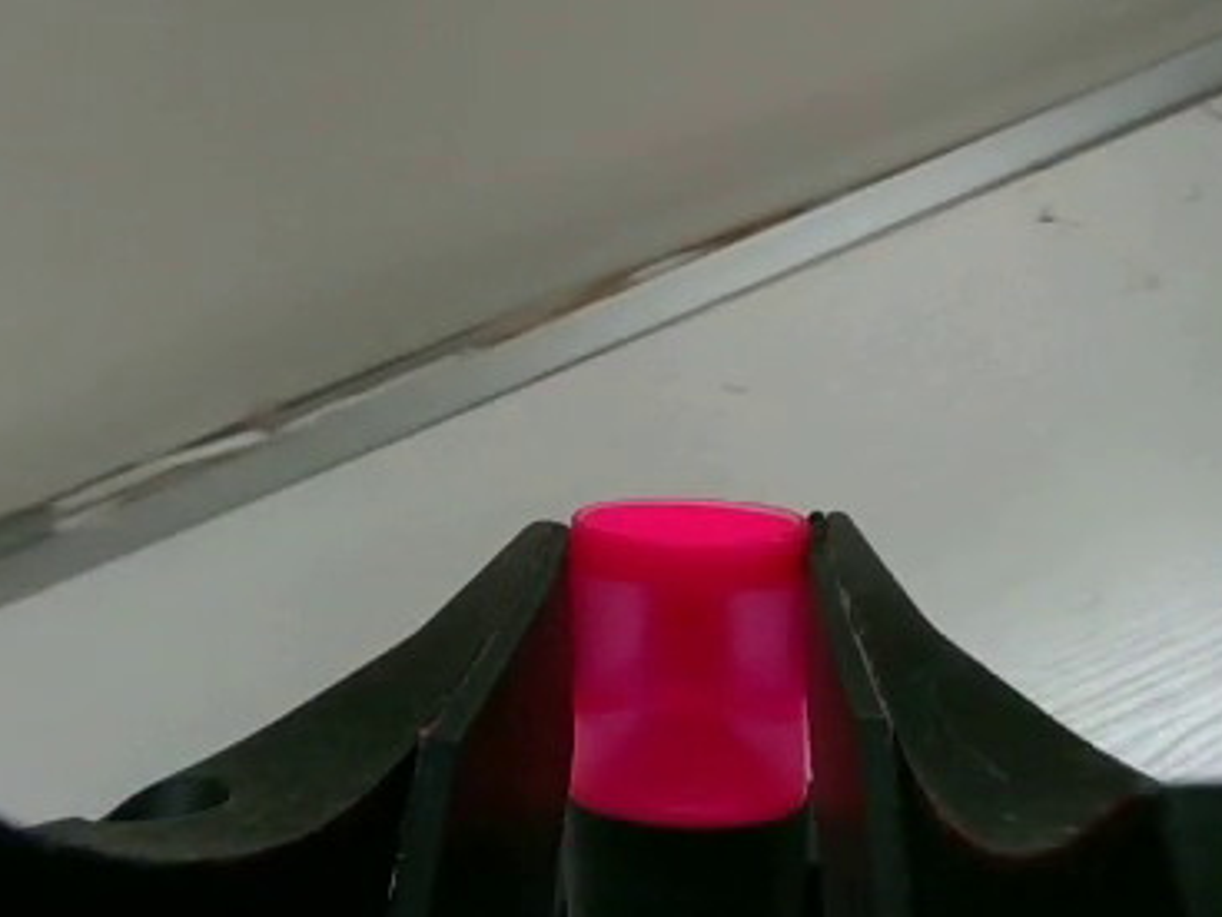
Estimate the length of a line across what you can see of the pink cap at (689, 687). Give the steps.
Actual size ~ 3.2 cm
Endpoints: (689, 503), (689, 825)
Apparent size = 825 - 503 = 322 px
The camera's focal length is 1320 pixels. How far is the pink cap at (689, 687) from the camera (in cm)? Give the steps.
Depth = focal length * actual size / apparent size = 1320 * 3.2 / 322 = 13.1 cm
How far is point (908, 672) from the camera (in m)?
0.096
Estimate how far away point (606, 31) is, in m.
0.427
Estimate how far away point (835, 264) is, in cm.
48.1
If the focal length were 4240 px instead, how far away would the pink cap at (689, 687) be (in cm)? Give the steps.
Depth = focal length * actual size / apparent size = 4240 * 3.2 / 322 = 42.1 cm
